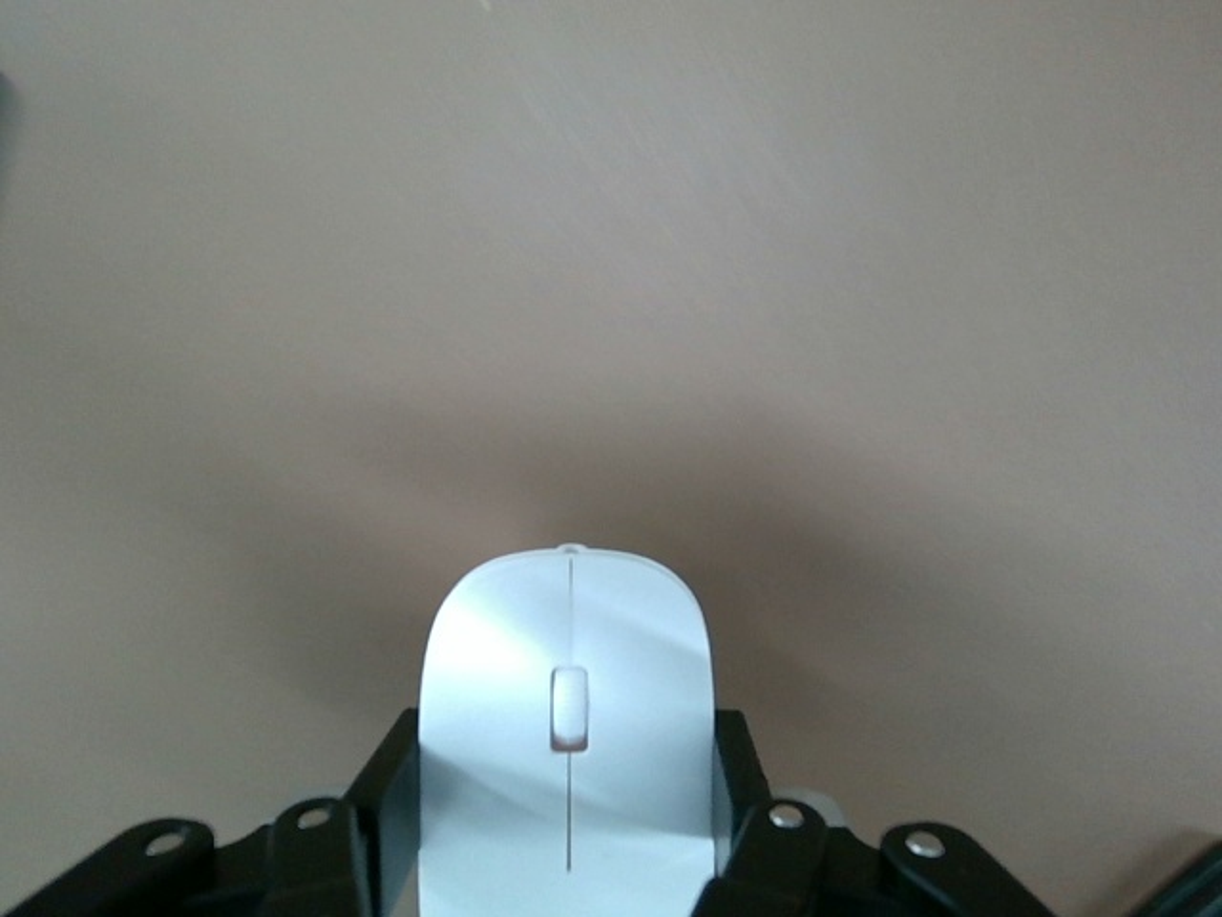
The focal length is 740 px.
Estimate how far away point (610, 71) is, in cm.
22.2
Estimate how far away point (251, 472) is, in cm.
25.8
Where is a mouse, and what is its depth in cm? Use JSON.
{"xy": [566, 679], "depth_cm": 14.6}
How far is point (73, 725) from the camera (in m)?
0.285
